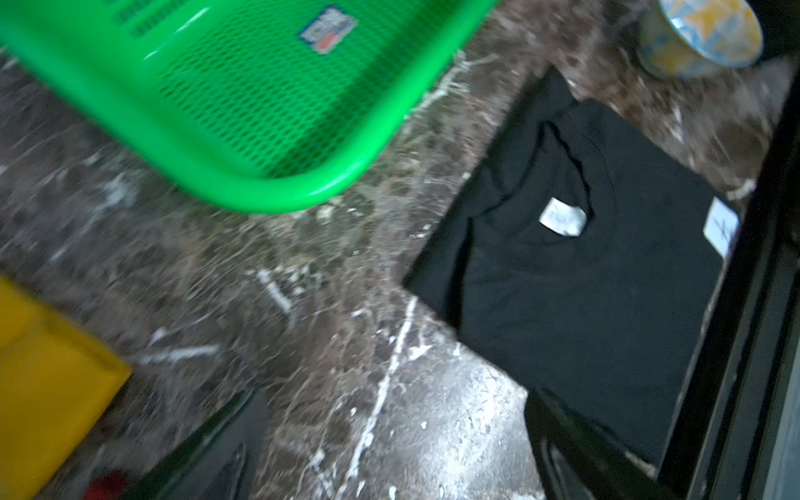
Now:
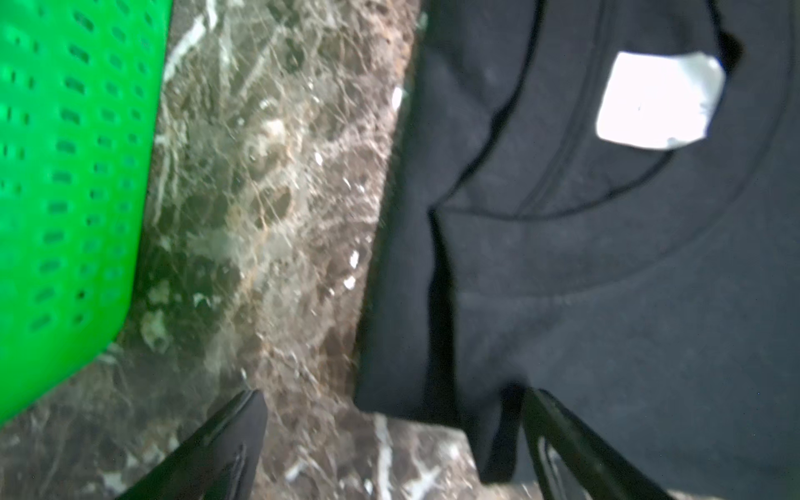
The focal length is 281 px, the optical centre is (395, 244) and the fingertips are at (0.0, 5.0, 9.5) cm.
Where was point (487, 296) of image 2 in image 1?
[485, 255]
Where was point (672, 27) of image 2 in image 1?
[573, 196]
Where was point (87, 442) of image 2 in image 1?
[262, 248]
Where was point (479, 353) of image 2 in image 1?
[475, 277]
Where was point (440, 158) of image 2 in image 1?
[479, 200]
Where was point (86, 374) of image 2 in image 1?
[281, 217]
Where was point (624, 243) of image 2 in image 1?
[543, 263]
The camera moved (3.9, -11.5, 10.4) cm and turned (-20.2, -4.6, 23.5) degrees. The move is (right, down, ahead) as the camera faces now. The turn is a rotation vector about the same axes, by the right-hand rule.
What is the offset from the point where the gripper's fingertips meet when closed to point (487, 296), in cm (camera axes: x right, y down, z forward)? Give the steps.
Match in image 1: (485, 255)
Lens distortion: small
With the camera's turn undone = (485, 255) rotated by (20.2, 4.6, -23.5) degrees = (493, 107)
Shift in y = 107 − 296 = -189 px
Pixels from centre = 107 − 244 = -137 px
Depth = (focal length × move down − pixels from centre × move ahead) ÷ shift = (281 × (-11.5) − (-137) × 10.4) ÷ (-189) = (-3231.5 − (-1424.8)) ÷ (-189) = -1806.7 ÷ (-189) = 9.6 cm
Right of the camera = (x − centre x) × depth ÷ focal length = (487 − 395) × 9.6 ÷ 281 = 3.1 cm
Down from the camera = (y − centre y) × depth ÷ focal length = (296 − 244) × 9.6 ÷ 281 = 1.8 cm
From the fingertips = (right, down, depth) − fingertips = (3.1, 1.8, 9.6) − (0.0, 5.0, 9.5) = (3.1, -3.2, 0.1) cm
Between the fingers? no
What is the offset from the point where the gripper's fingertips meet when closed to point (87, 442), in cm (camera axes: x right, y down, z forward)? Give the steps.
Match in image 1: (262, 248)
Lens distortion: small
With the camera's turn undone = (262, 248) rotated by (20.2, 4.6, -23.5) degrees = (278, 199)
Shift in y = 199 − 442 = -243 px
Pixels from centre = 199 − 244 = -45 px
Depth = (focal length × move down − pixels from centre × move ahead) ÷ shift = (281 × (-11.5) − (-45) × 10.4) ÷ (-243) = (-3231.5 − (-468)) ÷ (-243) = -2763.5 ÷ (-243) = 11.4 cm
Right of the camera ≈ -12.6 cm
Down from the camera ≈ 7.6 cm
From the fingertips = (right, down, depth) − fingertips = (-12.6, 7.6, 11.4) − (0.0, 5.0, 9.5) = (-12.6, 2.6, 1.9) cm
Between the fingers? no
